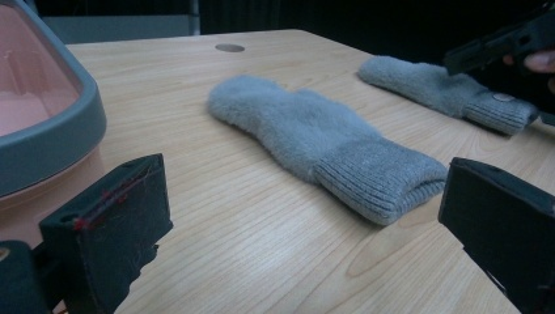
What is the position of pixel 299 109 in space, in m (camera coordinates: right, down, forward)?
(0.019, -0.042, 0.251)

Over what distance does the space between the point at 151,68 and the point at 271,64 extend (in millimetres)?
173

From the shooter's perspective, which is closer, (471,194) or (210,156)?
(471,194)

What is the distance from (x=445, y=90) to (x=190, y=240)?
1.148 feet

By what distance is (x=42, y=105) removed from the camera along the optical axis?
0.257m

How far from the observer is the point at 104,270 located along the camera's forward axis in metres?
0.060

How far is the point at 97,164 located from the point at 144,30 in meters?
1.331

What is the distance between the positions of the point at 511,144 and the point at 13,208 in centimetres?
40.5

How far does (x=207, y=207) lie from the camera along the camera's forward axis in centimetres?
18.4

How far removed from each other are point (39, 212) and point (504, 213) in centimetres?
13.8

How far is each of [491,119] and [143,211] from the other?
382 millimetres

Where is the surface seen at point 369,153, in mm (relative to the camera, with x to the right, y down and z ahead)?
(66, -3, 205)

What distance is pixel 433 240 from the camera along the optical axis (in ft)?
0.604

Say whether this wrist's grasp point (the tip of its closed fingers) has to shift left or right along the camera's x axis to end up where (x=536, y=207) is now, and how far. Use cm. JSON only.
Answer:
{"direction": "right", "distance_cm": 4.8}

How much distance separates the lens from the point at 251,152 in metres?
0.241

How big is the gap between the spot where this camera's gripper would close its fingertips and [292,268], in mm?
68

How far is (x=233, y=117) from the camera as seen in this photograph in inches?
10.30

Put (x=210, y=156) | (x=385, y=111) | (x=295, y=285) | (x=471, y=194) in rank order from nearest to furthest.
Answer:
(x=471, y=194)
(x=295, y=285)
(x=210, y=156)
(x=385, y=111)

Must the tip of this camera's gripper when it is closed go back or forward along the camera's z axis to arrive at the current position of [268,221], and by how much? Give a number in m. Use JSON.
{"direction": "forward", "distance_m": 0.068}

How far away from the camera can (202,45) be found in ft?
1.588

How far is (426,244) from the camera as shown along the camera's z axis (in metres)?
0.181

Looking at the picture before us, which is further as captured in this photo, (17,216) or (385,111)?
(385,111)

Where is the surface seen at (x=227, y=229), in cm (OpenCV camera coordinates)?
(-3.1, 4.4, 17.2)

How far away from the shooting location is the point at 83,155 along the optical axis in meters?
0.096

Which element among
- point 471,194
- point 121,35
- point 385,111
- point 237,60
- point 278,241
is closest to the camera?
point 471,194

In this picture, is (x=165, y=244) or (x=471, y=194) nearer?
(x=471, y=194)

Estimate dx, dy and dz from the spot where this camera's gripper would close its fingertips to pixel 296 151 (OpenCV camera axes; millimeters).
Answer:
(5, -12, 105)
